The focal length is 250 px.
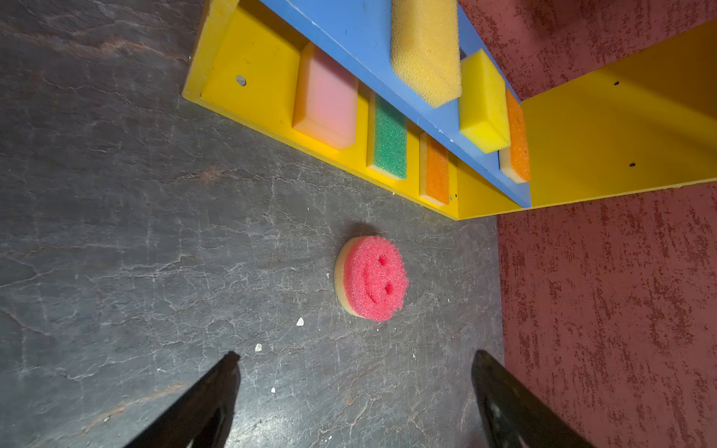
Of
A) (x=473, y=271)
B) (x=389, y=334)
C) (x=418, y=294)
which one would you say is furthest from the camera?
(x=473, y=271)

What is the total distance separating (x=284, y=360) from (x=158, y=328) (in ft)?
0.385

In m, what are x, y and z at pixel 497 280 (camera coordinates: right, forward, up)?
(0.375, 0.667, -0.143)

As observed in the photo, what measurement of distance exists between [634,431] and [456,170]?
602 millimetres

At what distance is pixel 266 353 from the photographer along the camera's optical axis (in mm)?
252

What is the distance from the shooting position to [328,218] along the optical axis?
326 millimetres

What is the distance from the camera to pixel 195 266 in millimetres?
221

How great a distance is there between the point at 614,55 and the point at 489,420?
73.1 centimetres

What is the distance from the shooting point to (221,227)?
239mm

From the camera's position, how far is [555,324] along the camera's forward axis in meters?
0.628

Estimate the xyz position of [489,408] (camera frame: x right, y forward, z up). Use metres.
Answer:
(0.044, 0.084, -0.058)

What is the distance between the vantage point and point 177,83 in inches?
9.04

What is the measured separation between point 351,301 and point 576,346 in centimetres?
62.6

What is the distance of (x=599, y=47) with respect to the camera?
489 millimetres

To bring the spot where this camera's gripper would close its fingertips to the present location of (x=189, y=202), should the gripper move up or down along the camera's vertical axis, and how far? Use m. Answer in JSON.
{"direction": "up", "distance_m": 0.067}

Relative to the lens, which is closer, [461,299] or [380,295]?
[380,295]

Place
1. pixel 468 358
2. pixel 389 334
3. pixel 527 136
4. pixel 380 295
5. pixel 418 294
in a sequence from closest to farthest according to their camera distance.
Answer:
1. pixel 380 295
2. pixel 389 334
3. pixel 418 294
4. pixel 527 136
5. pixel 468 358

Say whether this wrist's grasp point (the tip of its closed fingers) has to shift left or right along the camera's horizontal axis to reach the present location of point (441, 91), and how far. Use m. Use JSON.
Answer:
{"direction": "right", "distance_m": 0.077}

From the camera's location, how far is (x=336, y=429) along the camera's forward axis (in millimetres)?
294

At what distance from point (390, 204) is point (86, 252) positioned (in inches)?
13.48

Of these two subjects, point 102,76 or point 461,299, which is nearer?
point 102,76

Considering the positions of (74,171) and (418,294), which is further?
(418,294)

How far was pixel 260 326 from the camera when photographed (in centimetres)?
25.1

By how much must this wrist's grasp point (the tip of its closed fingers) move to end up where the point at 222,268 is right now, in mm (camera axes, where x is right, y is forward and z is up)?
(-123, 141, 10)

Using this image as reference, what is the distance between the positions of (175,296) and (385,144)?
300 millimetres

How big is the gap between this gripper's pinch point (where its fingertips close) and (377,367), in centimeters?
29.1

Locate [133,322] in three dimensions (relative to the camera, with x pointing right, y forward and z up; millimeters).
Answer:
(-168, 190, -70)
